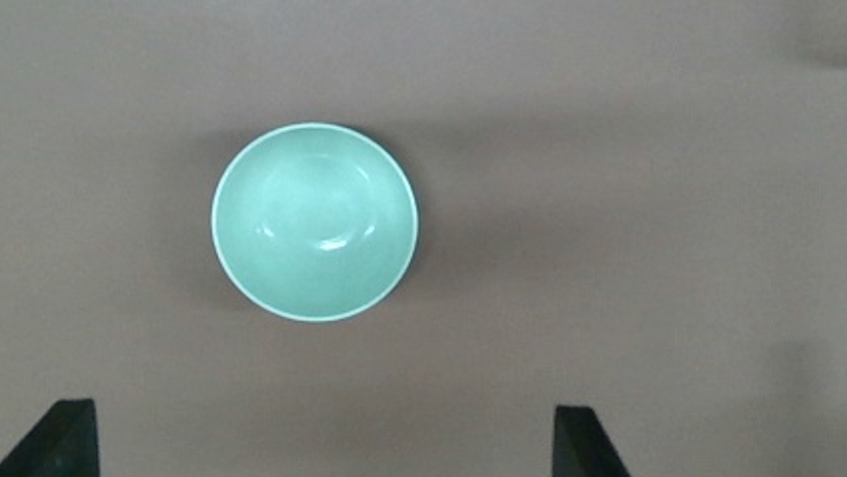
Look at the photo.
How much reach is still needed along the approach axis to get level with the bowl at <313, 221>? 38.7 cm.
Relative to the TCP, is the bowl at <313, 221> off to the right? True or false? False.
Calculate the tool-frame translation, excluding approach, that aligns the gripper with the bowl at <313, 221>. 3.5 cm to the left, 4.3 cm down.
